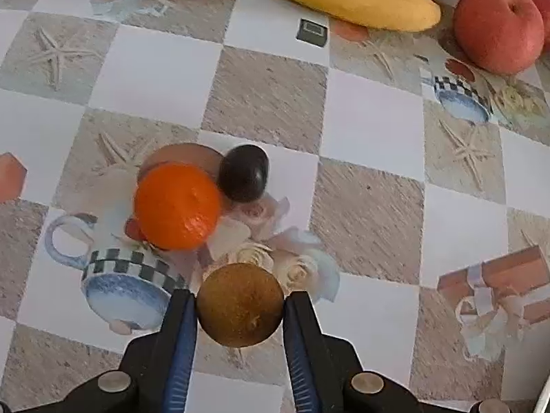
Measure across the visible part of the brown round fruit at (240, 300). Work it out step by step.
Real span ≈ 2.4 cm
Edge pixels: (240, 263), (240, 347)
Apparent span = 347 - 263 = 84 px
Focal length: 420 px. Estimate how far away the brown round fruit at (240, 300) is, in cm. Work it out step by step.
Distance from the camera = focal length * real span / apparent span = 420 * 2.4 / 84 = 12.0 cm
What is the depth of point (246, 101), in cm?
23.9
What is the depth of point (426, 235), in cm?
22.2
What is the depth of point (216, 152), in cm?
22.6
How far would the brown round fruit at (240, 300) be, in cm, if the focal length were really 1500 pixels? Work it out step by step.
Distance from the camera = focal length * real span / apparent span = 1500 * 2.4 / 84 = 42.9 cm
